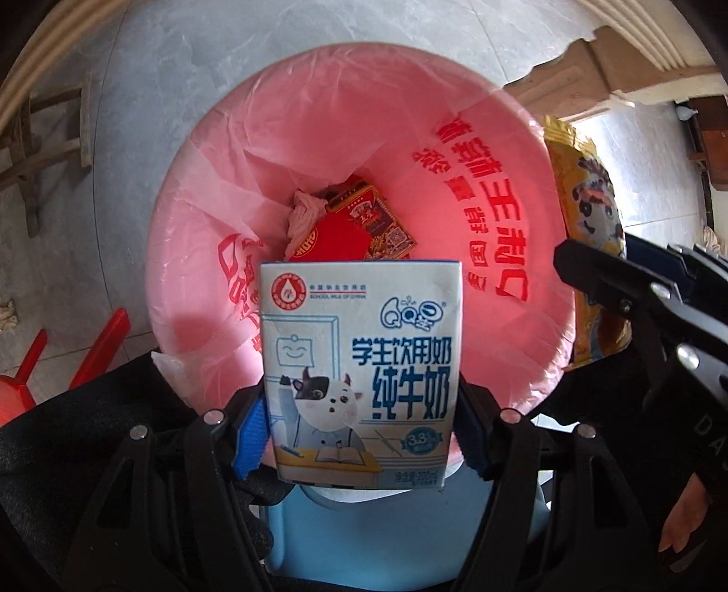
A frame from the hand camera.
Straight-line distance, the milk carton near (362, 364) to the point at (253, 216)? Round it.
Answer: 0.16 m
Estimate the real-world distance between the pink-lined trash bin near (364, 105) and the point at (420, 99). Round it.
Answer: 0.03 m
camera to the milk carton near (362, 364) distance pls
Round it.
Answer: 0.08 m
From the camera's point of view, is the point at (424, 100) or the point at (513, 340) farther away?
Answer: the point at (513, 340)
